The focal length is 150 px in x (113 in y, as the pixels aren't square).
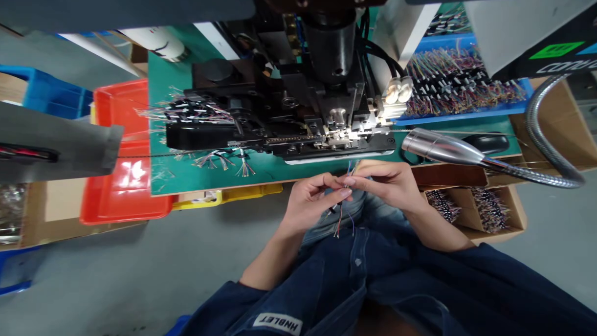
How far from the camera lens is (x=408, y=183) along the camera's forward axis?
18.4cm

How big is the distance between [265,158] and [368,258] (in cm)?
34.9

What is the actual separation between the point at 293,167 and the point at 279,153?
7.6cm

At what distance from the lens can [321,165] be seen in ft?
1.09

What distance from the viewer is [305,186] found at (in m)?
0.24

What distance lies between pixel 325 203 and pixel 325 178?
1.99 inches

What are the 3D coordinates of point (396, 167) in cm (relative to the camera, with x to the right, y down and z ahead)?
(13.3, -0.2, 18.6)

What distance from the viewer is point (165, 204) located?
0.61 m

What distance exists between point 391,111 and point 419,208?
188 millimetres

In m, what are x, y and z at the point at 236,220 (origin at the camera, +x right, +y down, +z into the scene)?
(-0.393, 0.470, 1.189)

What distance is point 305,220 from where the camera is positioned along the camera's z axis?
22.2cm

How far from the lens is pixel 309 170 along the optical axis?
338 mm

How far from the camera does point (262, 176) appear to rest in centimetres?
36.3

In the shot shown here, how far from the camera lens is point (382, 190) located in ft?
0.60

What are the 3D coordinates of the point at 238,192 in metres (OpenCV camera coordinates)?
(-0.226, 0.130, 0.707)

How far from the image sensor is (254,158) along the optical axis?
378 mm

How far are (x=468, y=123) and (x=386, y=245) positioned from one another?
40.5 cm
